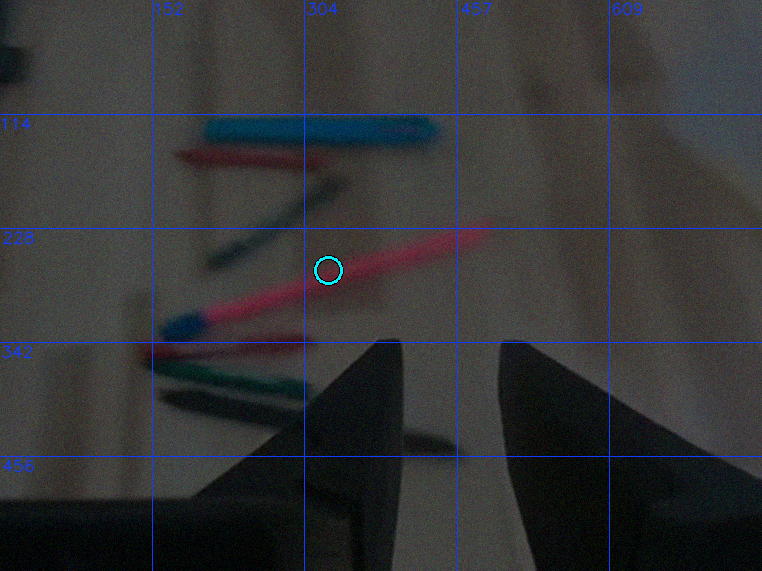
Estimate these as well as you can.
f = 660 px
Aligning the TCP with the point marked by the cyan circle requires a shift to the left.
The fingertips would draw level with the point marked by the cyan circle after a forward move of 8.4 in.
